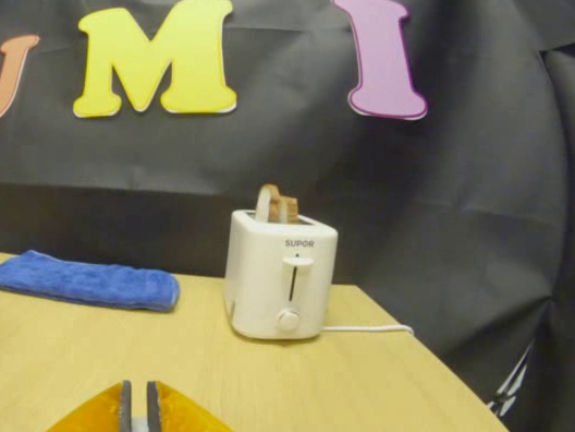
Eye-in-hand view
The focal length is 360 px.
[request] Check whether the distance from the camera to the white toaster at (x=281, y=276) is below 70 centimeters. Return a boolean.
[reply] true
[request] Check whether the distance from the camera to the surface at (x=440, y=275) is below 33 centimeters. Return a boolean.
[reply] false
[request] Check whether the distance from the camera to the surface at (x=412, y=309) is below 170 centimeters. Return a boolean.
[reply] true
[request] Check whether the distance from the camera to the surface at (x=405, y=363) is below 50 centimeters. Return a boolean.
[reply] true
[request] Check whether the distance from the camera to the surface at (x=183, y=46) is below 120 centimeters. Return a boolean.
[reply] true
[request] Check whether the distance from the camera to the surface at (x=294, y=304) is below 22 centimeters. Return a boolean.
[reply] false
